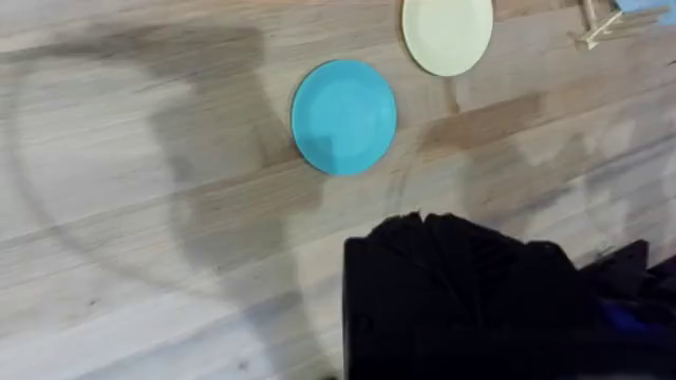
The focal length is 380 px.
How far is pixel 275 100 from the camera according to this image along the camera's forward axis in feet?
1.205

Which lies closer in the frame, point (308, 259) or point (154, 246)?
point (154, 246)

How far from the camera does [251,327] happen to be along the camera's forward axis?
407 millimetres

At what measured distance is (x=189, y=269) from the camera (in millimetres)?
369

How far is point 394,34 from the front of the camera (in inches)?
15.67

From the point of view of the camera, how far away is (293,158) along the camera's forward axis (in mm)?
386

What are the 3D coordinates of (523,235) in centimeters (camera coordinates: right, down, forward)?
(26.1, 5.8, 53.3)

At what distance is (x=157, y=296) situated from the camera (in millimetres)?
363

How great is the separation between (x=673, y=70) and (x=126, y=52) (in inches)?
28.59

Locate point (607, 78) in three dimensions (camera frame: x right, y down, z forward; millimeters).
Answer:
(374, -158, 527)

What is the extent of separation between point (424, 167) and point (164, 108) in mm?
279

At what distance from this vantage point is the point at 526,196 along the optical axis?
1.704 ft

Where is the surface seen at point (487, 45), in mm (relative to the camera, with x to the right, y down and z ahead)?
(176, -171, 443)

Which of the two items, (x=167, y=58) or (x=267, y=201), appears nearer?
(x=167, y=58)

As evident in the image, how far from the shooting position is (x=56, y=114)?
0.306 meters

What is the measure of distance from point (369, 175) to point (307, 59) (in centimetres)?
13.7

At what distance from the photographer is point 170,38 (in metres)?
0.325

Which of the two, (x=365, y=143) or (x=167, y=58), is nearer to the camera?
(x=167, y=58)

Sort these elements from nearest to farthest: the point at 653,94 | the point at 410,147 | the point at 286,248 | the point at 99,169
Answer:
the point at 99,169 → the point at 286,248 → the point at 410,147 → the point at 653,94

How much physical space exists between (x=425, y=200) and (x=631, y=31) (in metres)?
0.379

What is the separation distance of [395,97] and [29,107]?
32.6 cm

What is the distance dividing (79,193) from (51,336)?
129mm

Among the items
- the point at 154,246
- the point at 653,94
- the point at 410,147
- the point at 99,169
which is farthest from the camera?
the point at 653,94
